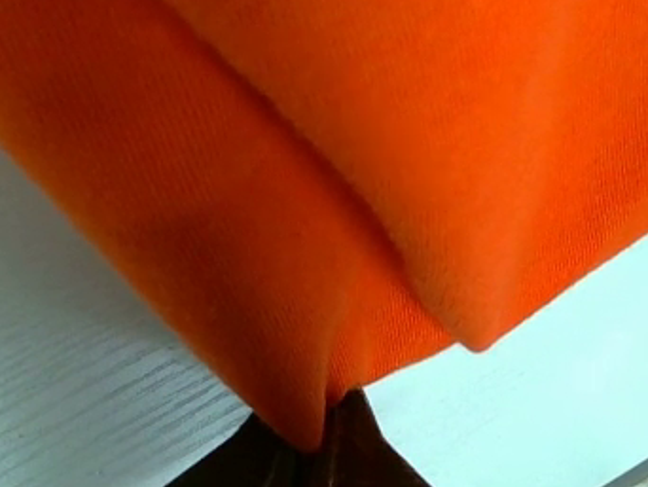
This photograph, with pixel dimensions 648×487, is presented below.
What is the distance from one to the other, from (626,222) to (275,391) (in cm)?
8.0

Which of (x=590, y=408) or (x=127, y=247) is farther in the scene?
(x=590, y=408)

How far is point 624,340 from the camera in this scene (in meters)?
0.210

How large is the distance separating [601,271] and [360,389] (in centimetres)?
7.6

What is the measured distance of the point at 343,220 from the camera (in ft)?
0.367

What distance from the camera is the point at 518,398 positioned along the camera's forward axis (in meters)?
0.202

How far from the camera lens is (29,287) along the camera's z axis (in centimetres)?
10.2

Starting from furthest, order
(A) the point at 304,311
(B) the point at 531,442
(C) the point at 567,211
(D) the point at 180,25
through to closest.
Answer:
(B) the point at 531,442 → (C) the point at 567,211 → (A) the point at 304,311 → (D) the point at 180,25

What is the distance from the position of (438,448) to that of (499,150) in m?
0.111

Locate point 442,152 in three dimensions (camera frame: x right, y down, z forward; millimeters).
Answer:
(17, -13, 108)

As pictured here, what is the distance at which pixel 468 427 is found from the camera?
0.199 metres

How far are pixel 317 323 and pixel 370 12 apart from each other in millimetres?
47

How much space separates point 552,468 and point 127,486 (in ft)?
0.564

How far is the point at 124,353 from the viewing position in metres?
0.119

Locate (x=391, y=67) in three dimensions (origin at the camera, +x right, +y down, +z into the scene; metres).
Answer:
(0.009, -0.022, 0.096)

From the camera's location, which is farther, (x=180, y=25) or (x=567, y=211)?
(x=567, y=211)

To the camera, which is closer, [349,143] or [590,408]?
[349,143]

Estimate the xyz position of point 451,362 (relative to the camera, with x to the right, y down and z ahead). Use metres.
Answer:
(0.030, 0.028, 0.171)

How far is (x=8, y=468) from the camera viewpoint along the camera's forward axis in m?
0.125

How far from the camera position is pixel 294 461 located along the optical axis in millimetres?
96

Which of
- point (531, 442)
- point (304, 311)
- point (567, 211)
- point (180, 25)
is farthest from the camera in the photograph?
point (531, 442)

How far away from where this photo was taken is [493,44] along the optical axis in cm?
10.1
